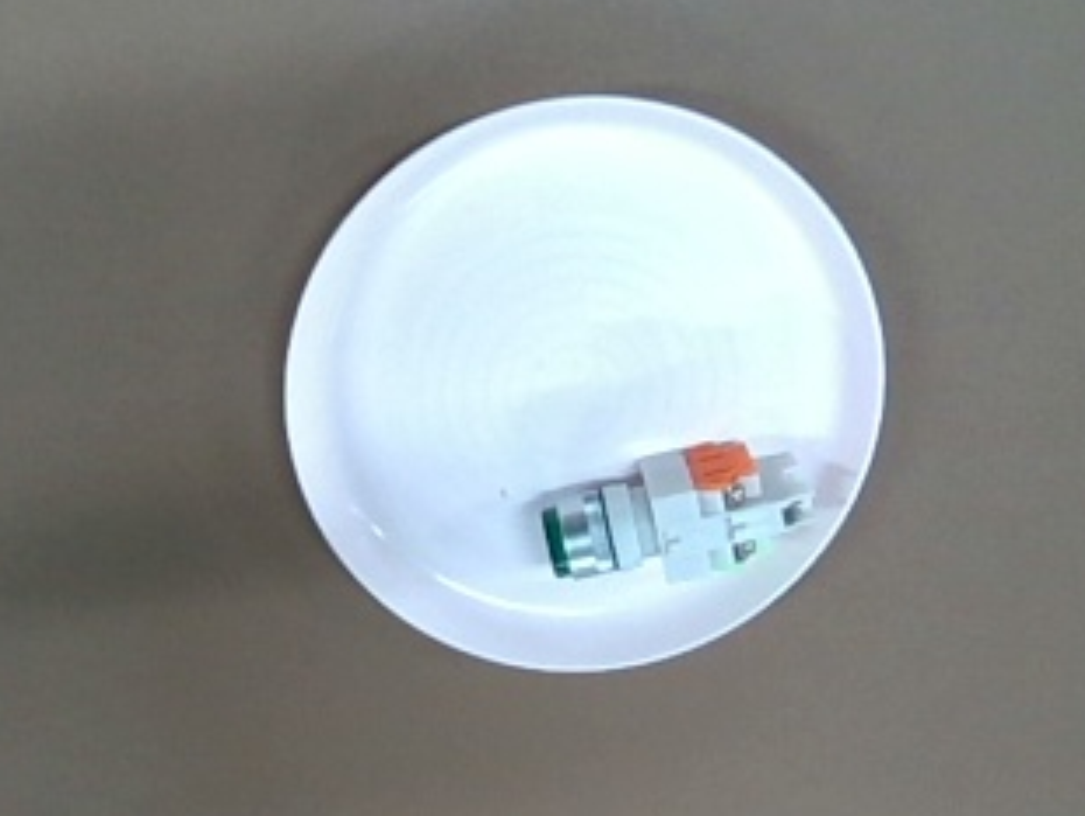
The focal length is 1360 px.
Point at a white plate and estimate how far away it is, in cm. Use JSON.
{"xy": [575, 288], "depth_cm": 41.2}
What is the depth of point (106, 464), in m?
0.452
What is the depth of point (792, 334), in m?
0.415
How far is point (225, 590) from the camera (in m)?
0.470
